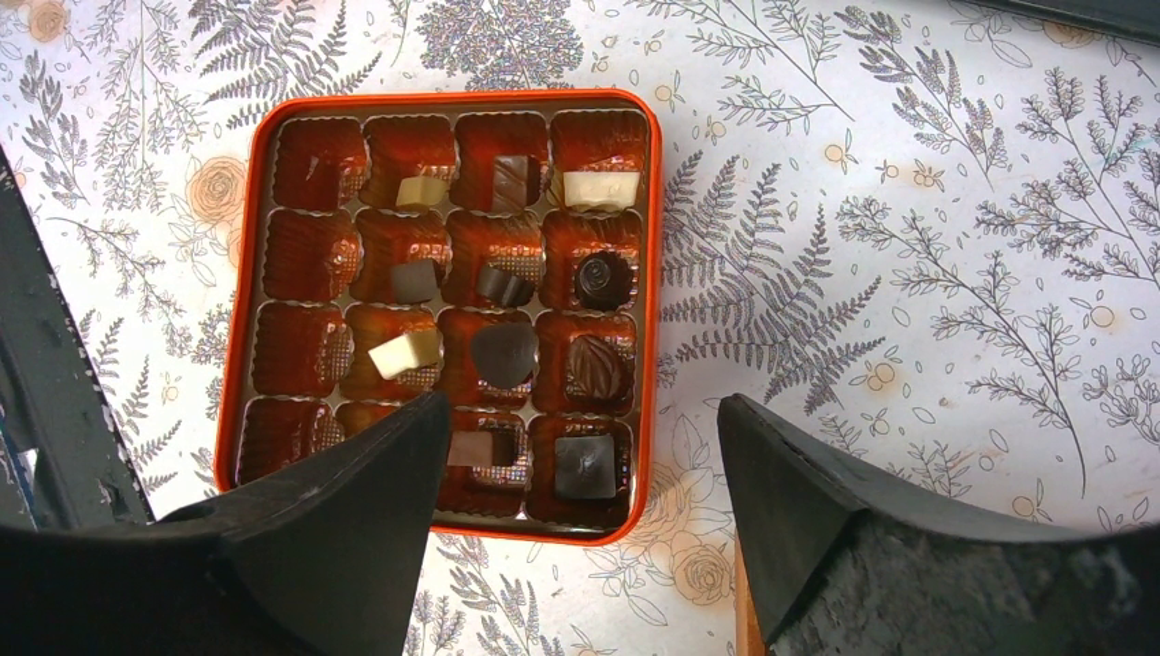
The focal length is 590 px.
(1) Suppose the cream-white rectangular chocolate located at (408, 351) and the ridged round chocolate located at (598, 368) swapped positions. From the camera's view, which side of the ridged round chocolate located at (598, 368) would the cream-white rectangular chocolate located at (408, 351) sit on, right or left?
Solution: right
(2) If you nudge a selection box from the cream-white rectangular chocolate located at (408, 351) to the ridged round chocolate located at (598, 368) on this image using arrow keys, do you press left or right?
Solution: right
